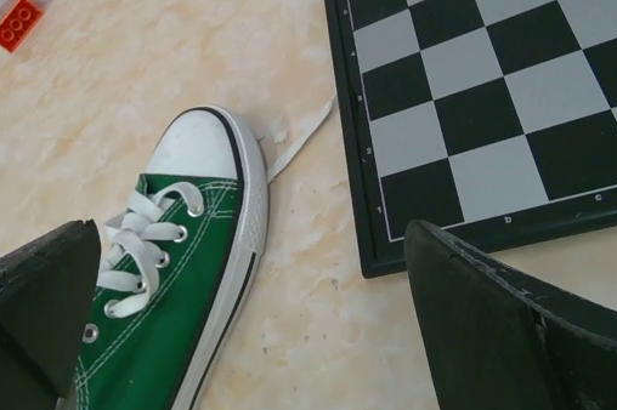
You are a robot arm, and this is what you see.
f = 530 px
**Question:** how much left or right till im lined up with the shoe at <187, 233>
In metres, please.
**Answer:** Around 0.037 m left.

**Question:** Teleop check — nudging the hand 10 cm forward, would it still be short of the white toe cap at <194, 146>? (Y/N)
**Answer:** Y.

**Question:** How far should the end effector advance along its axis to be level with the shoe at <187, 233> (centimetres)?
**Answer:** Estimated 7.9 cm.

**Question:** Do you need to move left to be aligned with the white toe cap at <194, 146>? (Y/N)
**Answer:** Y.

